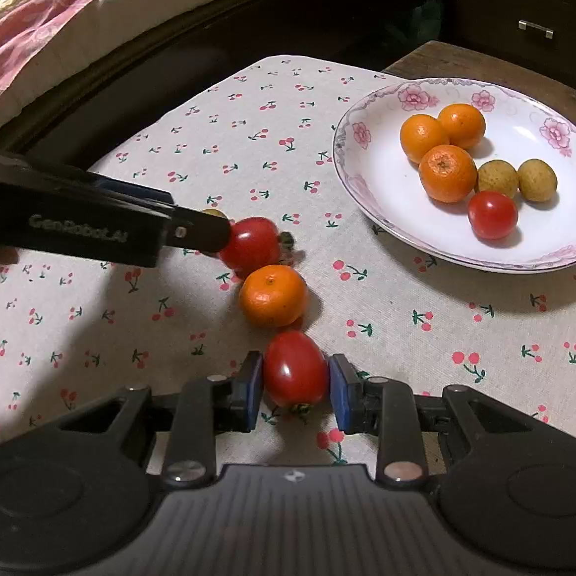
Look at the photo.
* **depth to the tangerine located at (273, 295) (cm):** 17.4
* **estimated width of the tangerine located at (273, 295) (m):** 0.034
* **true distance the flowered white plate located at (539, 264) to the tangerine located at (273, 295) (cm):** 12.8
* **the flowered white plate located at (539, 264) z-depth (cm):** 14.5
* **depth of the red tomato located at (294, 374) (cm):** 13.6
